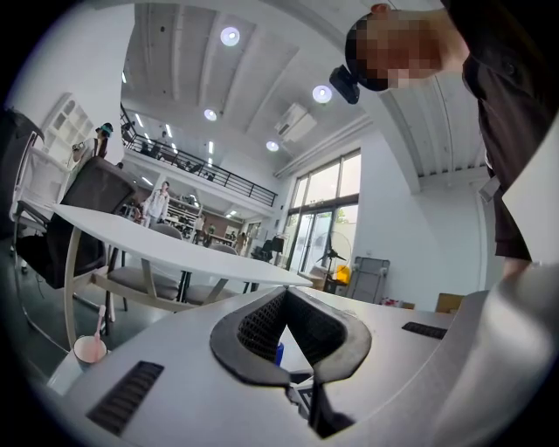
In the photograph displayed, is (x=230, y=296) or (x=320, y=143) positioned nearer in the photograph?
(x=230, y=296)

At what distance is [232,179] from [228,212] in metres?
1.50

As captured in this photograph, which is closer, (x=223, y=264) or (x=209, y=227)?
(x=223, y=264)

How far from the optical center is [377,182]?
8.045ft

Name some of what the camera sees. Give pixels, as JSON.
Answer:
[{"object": "blue bottle", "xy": [279, 354]}, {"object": "pink cup", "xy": [90, 349]}]

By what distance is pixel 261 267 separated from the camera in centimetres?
74.2

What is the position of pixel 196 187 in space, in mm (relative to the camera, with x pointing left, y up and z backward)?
(3448, 1441, -4751)

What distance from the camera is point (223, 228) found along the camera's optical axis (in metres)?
5.61

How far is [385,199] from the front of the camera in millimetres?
2209

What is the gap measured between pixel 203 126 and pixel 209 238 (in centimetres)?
501.6

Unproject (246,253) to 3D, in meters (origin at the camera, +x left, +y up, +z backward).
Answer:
(1.457, -1.308, -5.342)

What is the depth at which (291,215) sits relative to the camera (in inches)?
214.14

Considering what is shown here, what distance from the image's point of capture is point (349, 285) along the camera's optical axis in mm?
2097

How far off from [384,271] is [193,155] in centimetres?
731.9

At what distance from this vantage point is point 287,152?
538.0cm

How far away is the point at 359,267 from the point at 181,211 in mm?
6043

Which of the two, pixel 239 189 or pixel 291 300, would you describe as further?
pixel 239 189

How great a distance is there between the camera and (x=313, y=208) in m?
4.36
